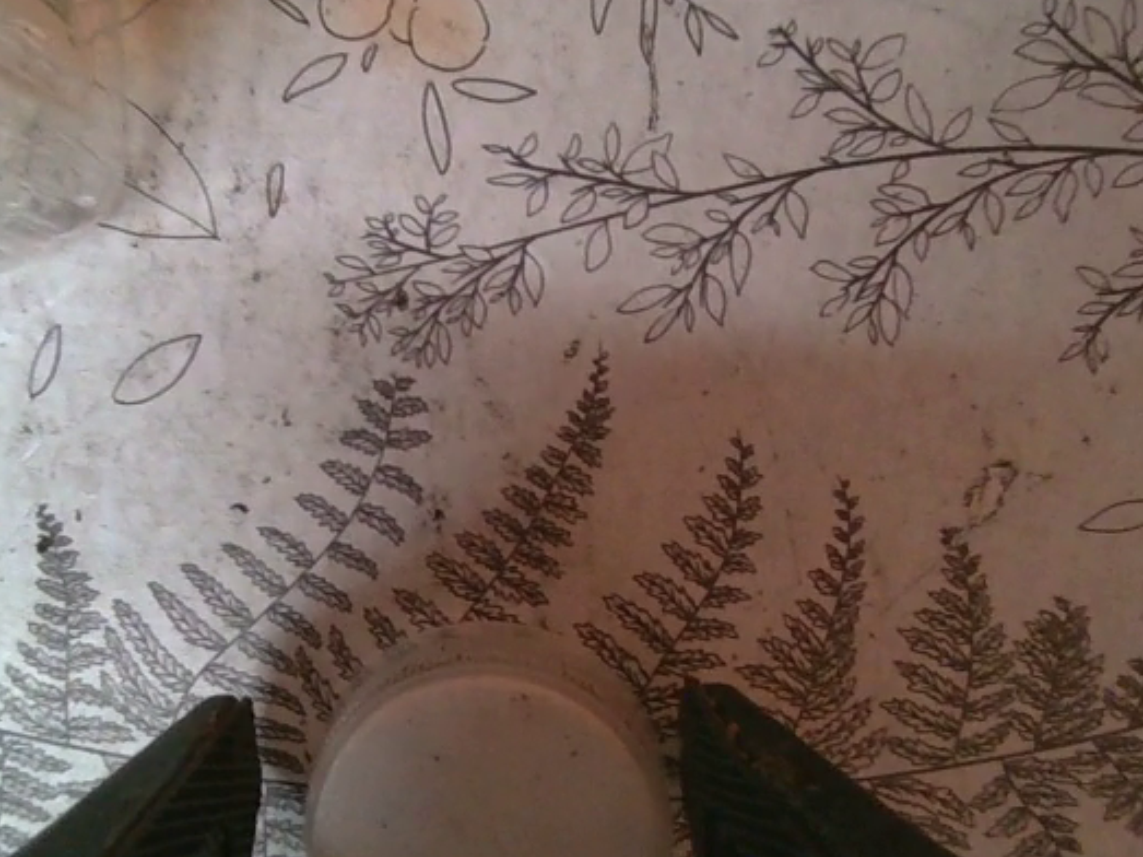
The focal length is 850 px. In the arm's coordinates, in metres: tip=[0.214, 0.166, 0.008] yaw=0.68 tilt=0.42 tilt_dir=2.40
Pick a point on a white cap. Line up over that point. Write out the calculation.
White cap: pixel (490, 836)
Where the gripper would land: (469, 732)
Gap right in the image ≈ 0.003 m
Gap up in the image ≈ -0.008 m
Image right, in the arm's axes = (cos(yaw), sin(yaw)) = (cos(0.68), sin(0.68)) = (0.778, 0.629)
Image up, in the arm's axes = (-sin(yaw), cos(yaw)) = (-0.629, 0.778)
Move = gap right · image right + gap up · image up = 0.003 · (0.778, 0.629) + (-0.008) · (-0.629, 0.778) = (0.007, -0.004) m
Goal = tip + move = (0.214, 0.166) + (0.007, -0.004) = (0.221, 0.162) m
Distance to move = √(0.007² + (-0.004)²) = 0.008 m
Lined up before the move (within 0.02 m)? 0.008 < 0.02, so yes
